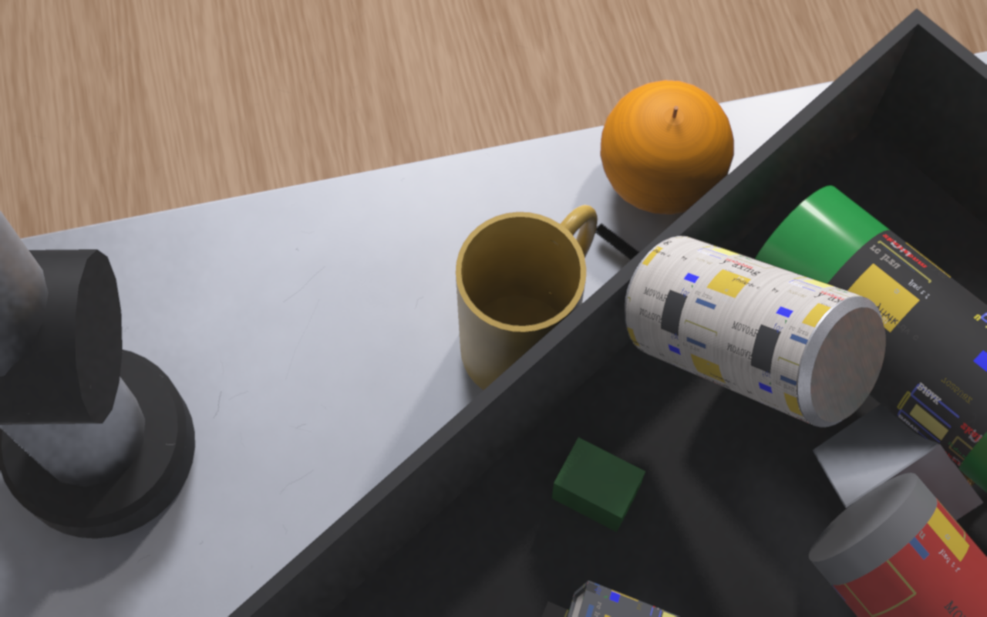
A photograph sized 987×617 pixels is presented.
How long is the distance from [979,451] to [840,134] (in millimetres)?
239

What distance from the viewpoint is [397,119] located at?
1.70m

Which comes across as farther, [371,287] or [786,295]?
[371,287]

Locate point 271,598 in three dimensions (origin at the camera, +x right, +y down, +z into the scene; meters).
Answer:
(-0.107, 0.140, 0.680)

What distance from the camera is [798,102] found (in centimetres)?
92.2

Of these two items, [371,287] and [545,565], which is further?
[371,287]

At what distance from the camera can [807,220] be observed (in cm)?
75.6

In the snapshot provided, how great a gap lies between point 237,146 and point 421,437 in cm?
92.7

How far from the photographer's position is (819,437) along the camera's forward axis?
83.2cm

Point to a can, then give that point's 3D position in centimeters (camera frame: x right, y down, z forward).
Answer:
[756, 329], at (12.6, 1.0, 67.3)

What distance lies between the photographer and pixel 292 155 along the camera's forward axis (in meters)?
1.68

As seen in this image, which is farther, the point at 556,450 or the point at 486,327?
the point at 556,450

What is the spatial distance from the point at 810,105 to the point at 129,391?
1.352 ft

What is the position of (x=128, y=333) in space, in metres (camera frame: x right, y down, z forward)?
(-0.223, 0.015, 0.860)

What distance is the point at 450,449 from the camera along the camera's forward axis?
0.73 metres

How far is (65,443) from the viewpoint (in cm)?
71.9

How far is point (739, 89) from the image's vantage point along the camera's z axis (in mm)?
1712

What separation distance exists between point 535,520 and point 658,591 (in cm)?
8.1

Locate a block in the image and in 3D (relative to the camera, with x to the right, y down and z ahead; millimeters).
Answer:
[597,484], at (58, 99, 786)
